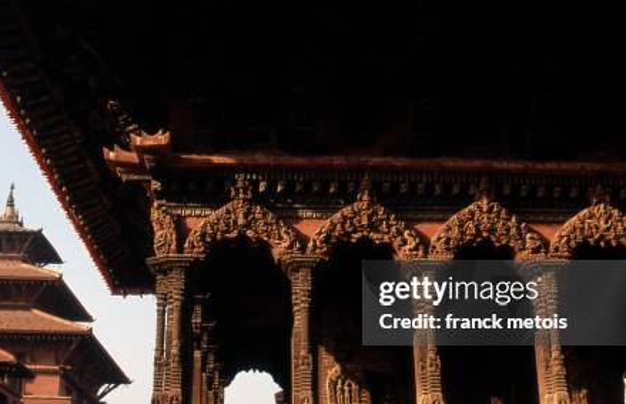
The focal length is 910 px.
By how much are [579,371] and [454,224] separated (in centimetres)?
346

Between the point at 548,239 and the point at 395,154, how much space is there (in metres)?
2.37

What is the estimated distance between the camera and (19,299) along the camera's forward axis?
1877 inches

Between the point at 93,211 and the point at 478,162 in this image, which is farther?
the point at 93,211

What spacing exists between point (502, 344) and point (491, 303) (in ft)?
3.07

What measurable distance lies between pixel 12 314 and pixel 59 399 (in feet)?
17.7

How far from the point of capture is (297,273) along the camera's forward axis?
11844 mm

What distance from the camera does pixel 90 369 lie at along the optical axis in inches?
1962

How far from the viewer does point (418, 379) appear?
11.4m

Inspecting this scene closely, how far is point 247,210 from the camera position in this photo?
1206 centimetres

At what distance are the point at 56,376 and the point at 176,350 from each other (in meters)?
35.2

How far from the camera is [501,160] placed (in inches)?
499

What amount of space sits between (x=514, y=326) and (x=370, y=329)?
2.27 meters

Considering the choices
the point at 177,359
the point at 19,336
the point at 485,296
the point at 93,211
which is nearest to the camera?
the point at 177,359

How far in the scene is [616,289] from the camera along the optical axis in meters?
13.7

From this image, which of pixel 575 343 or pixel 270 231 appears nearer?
pixel 270 231

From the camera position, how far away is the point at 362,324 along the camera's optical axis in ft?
46.0

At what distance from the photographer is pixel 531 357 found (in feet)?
47.5

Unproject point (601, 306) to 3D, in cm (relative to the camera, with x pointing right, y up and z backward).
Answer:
(438, -158, -1400)

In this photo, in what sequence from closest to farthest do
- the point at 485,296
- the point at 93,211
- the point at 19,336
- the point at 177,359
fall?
the point at 177,359
the point at 485,296
the point at 93,211
the point at 19,336

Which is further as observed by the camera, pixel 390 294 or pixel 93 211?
pixel 93 211

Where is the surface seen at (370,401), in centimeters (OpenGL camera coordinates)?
(84, -294, -1344)

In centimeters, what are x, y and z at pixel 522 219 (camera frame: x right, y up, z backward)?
(286, -23, -1255)
